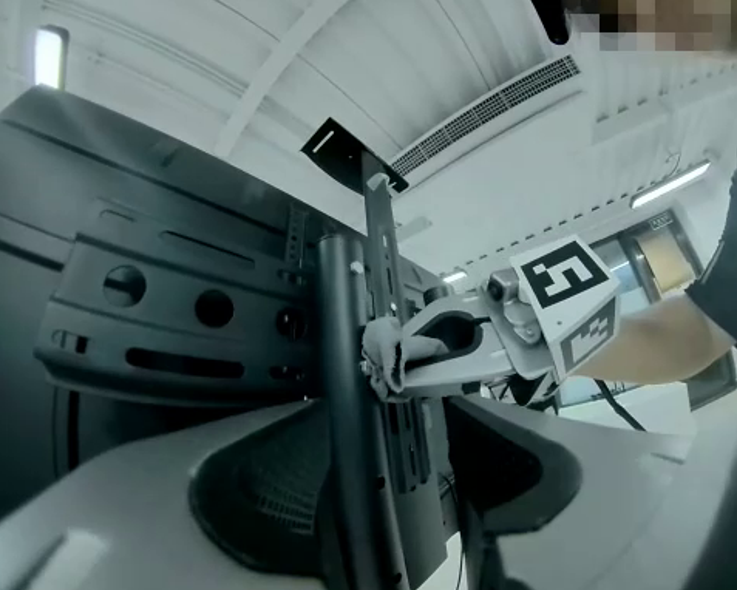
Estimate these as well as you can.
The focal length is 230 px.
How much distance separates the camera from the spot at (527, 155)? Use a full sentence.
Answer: Along the camera's viewing axis, the spot at (527, 155) is 124.3 centimeters out.
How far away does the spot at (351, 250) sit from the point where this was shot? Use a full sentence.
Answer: The estimated depth of the spot at (351, 250) from the camera is 22.6 centimeters.
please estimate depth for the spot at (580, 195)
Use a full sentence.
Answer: In camera coordinates, the spot at (580, 195) has a depth of 199.6 centimeters.
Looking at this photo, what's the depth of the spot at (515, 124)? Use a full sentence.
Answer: The z-distance from the camera to the spot at (515, 124) is 106.2 centimeters.
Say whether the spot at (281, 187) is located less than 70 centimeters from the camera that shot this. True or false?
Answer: false
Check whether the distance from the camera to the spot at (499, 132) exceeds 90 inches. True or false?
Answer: false
